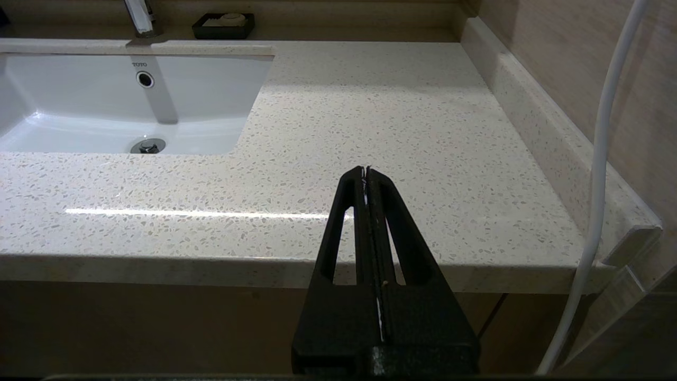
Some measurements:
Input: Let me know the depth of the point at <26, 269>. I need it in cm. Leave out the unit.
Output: 26.2
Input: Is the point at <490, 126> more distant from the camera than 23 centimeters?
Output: Yes.
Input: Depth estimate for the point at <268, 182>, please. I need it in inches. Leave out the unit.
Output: 12.0
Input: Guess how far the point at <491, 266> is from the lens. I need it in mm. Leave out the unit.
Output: 241
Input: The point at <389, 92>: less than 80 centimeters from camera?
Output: Yes.
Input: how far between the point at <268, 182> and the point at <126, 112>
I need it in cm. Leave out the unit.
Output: 48.4
